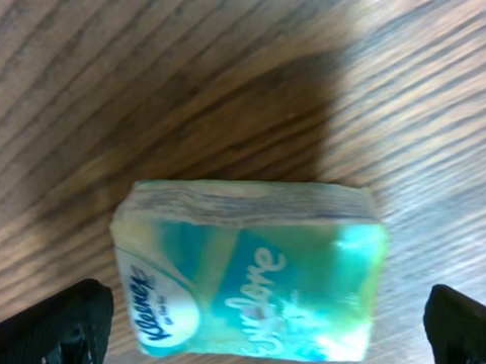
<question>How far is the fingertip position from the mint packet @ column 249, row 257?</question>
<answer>The distance separating the mint packet @ column 249, row 257 from the fingertips is 0.7 in.</answer>
